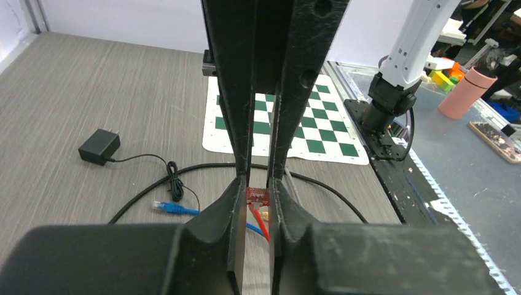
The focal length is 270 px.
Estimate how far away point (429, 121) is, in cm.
71.6
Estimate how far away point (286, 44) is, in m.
0.119
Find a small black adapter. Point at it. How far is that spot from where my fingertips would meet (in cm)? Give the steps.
Where the fingertips would meet: at (254, 180), depth ≈ 14.9 cm
Small black adapter: at (98, 149), depth ≈ 38.9 cm
Forward = object depth − fingertip depth = 38.9 − 14.9 = 24.0 cm
Right of the fingertips ≈ -23.6 cm
Down from the fingertips ≈ -1.7 cm
Distance = √(forward² + right² + down²) = √(24.0² + (-23.6)² + (-1.7)²) = 33.7 cm
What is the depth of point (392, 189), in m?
0.503
